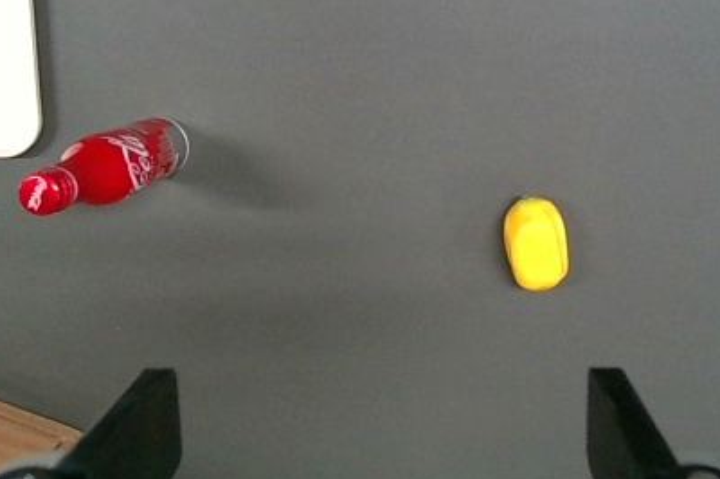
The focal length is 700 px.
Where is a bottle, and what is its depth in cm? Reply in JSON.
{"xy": [108, 164], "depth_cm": 47.5}
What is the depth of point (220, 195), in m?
0.608
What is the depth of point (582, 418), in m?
0.633
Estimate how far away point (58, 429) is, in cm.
63.3
